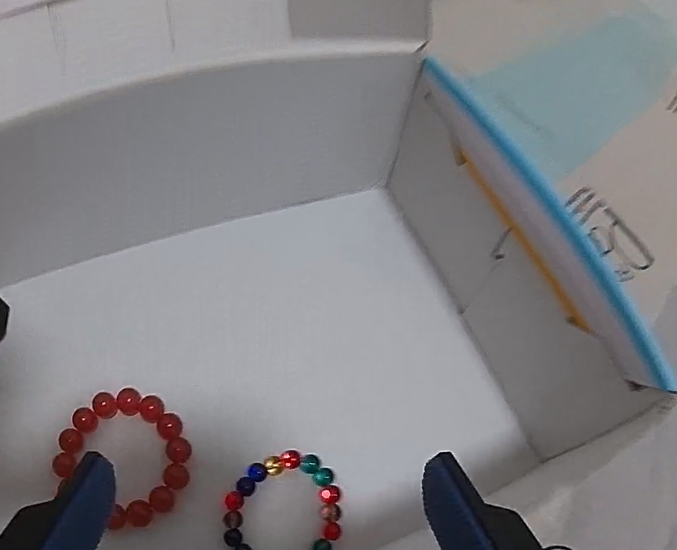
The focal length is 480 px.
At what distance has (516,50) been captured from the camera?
56.2 cm

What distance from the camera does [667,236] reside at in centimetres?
42.5

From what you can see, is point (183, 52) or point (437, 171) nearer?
point (437, 171)

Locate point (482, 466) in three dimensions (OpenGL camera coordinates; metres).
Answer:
(0.084, -0.105, -0.249)

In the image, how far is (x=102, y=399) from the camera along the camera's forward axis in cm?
22.3

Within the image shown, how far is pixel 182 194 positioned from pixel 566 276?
8.55 inches

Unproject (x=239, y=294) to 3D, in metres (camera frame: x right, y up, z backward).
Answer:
(-0.059, -0.011, -0.286)

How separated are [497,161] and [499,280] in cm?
6.6

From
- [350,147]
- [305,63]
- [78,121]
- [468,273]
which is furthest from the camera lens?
[350,147]

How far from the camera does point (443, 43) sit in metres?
0.526

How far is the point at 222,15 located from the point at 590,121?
0.423m

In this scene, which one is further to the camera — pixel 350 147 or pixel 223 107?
pixel 350 147

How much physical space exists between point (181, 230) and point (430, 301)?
167mm

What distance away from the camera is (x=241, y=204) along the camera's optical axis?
1.012 feet

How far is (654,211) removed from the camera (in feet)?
1.449

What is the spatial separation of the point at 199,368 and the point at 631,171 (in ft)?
1.639

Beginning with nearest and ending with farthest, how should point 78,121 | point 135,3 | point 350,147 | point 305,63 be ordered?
point 78,121, point 305,63, point 350,147, point 135,3

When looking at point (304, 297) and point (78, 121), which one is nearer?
point (78, 121)

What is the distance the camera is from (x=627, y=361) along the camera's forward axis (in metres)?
0.184

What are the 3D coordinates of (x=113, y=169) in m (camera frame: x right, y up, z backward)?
(-0.121, 0.061, -0.241)

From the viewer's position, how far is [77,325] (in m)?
0.256

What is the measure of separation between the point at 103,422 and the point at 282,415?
96mm

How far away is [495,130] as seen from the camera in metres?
0.232
